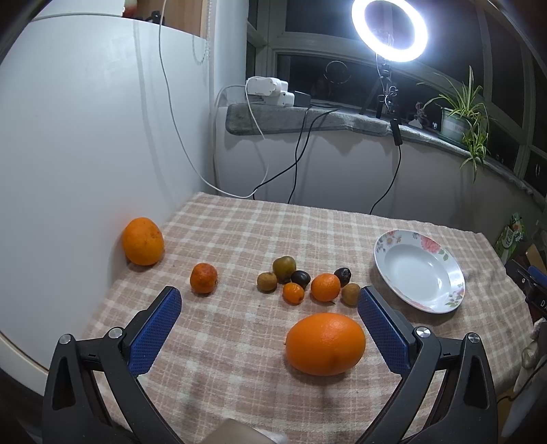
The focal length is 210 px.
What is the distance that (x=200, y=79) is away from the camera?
395 millimetres

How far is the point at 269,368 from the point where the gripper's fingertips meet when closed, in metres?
0.118

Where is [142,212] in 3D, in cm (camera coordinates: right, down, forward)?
(-21.6, -2.5, 30.9)

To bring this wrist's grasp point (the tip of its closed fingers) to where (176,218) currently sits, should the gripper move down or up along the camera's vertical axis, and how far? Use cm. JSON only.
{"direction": "up", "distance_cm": 5.2}

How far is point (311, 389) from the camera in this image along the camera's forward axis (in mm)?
159

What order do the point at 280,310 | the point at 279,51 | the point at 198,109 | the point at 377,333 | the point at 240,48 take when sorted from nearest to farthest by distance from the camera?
the point at 377,333, the point at 280,310, the point at 198,109, the point at 240,48, the point at 279,51

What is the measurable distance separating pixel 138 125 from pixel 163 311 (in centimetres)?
30.8

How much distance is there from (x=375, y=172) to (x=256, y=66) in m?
0.918

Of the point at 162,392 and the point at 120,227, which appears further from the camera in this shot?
the point at 120,227

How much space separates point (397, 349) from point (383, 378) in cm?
16.7

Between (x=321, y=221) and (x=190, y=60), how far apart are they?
45.3 centimetres

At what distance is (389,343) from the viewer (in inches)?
2.70

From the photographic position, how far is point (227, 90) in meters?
0.515

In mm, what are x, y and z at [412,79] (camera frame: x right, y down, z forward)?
(832, -863, 779)

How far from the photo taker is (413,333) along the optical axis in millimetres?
62

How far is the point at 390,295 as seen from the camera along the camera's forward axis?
253 millimetres

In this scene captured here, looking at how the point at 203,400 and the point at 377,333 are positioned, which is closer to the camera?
the point at 377,333

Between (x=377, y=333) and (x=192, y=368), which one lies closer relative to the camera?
(x=377, y=333)

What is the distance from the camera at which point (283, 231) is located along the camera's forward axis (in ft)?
1.208

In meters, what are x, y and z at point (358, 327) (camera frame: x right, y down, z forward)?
(0.079, 0.090, 0.161)

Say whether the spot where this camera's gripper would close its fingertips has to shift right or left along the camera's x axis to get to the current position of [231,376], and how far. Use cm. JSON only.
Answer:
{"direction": "left", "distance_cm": 3.8}

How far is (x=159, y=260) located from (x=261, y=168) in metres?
0.379

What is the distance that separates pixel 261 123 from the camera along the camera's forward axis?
489 mm

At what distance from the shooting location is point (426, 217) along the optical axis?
54.9 centimetres

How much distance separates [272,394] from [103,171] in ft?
1.090

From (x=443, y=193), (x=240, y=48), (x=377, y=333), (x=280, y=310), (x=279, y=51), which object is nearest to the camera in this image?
(x=377, y=333)

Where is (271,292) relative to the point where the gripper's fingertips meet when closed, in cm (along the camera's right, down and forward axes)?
(0.3, 5.0, 13.4)
